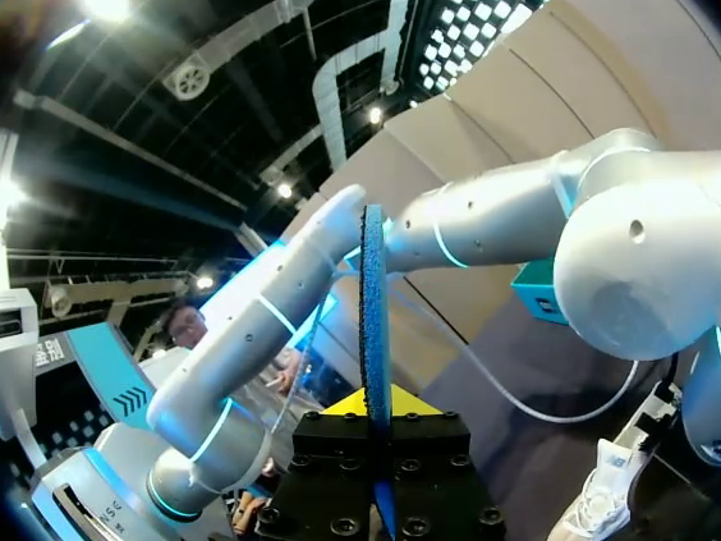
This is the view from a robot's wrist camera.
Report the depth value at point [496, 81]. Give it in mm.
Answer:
1655 millimetres
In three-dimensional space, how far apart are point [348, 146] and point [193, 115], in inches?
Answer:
165.0 inches
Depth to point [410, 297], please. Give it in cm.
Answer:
192.7 centimetres
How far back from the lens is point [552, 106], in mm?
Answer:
1531 millimetres
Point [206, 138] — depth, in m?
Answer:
3.967 metres
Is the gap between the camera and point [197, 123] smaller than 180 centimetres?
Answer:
No
